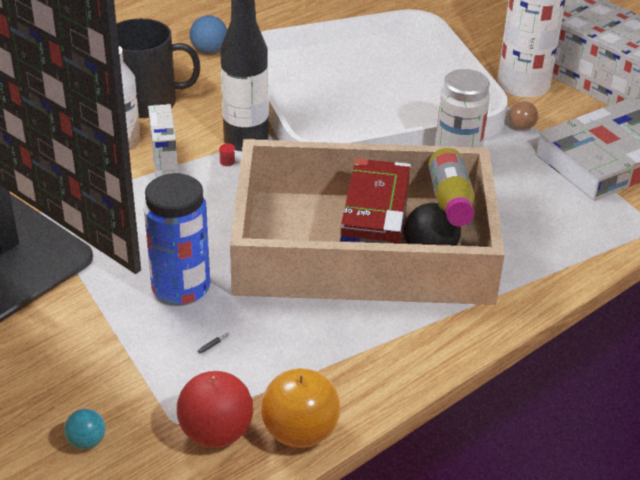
I'm wondering how far point x=201, y=270 is from the jar near x=177, y=238.
a. 18 cm
b. 31 cm
c. 6 cm
d. 11 cm
c
Not the pixel distance, the real one: how far is the ball near x=523, y=115 from the cap near x=227, y=155?
a. 40 cm
b. 26 cm
a
Depth reading at the cap near x=227, y=155?
a. 218 cm
b. 148 cm
b
Let me check the distance from point x=465, y=174 to point x=531, y=71.
a. 35 cm
b. 128 cm
c. 18 cm
d. 67 cm
a
Estimate how far from the lens the ball near x=523, y=115 is.
a. 154 cm
b. 15 cm
c. 33 cm
d. 71 cm
a
farther from camera: the jar near x=177, y=238 than point x=531, y=71?
a. Yes
b. No
b
How far from the camera would you say point x=465, y=174 is?
a. 417 cm
b. 133 cm
c. 235 cm
d. 739 cm
b
How far is point x=225, y=119 from me, looking through this camera?
a. 326 cm
b. 150 cm
b
